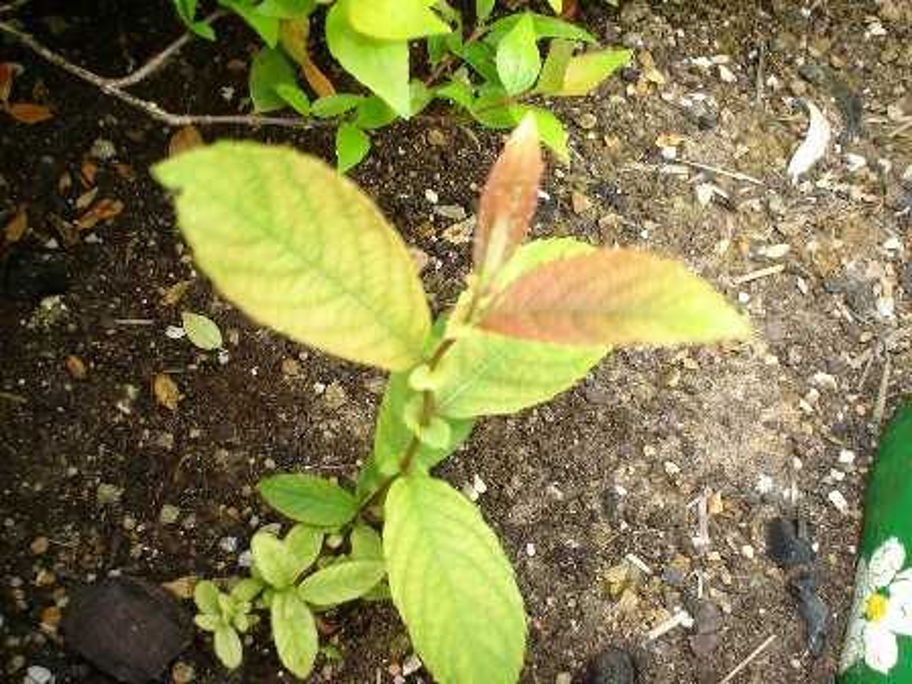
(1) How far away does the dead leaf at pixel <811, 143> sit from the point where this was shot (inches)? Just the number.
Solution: 24.8
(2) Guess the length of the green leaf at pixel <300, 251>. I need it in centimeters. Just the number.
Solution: 7.6
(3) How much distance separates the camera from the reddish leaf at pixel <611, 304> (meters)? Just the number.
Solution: 0.345
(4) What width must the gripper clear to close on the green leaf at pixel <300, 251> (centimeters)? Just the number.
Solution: 4.0
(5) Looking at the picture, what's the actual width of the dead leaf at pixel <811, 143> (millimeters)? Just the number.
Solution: 10
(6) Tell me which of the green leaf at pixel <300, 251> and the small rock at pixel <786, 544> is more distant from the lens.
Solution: small rock
